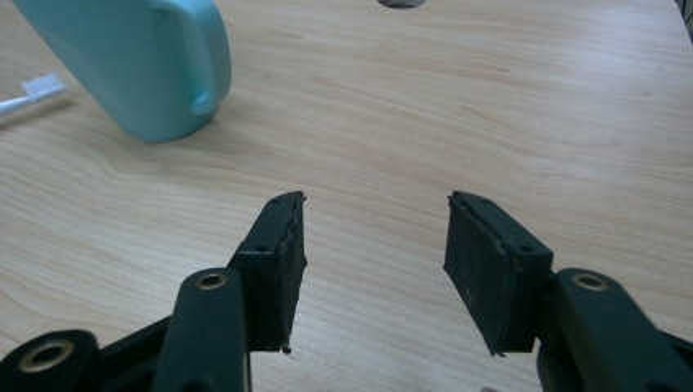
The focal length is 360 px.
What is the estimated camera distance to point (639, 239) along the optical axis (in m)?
0.182

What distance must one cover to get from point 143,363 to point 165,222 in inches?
5.95

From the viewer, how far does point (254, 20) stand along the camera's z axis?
1.110ft

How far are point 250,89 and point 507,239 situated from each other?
0.241 m

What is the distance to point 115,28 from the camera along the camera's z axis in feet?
0.567

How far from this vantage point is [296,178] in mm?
215

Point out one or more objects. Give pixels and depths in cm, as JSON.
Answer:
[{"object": "mug", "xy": [139, 57], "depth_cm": 18.8}]

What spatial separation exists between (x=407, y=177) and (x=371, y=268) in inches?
2.51

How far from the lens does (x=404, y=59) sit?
28.8 cm

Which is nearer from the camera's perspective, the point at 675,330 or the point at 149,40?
the point at 675,330

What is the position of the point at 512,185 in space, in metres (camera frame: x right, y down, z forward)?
(0.097, -0.006, 0.206)

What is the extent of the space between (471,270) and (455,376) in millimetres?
82

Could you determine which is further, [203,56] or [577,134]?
[577,134]

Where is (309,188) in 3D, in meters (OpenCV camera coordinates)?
(-0.021, -0.004, 0.210)

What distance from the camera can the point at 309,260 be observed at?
0.181 meters

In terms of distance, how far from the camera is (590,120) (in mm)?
238

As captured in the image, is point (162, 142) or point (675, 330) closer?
point (675, 330)

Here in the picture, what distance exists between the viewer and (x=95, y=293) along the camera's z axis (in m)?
0.173
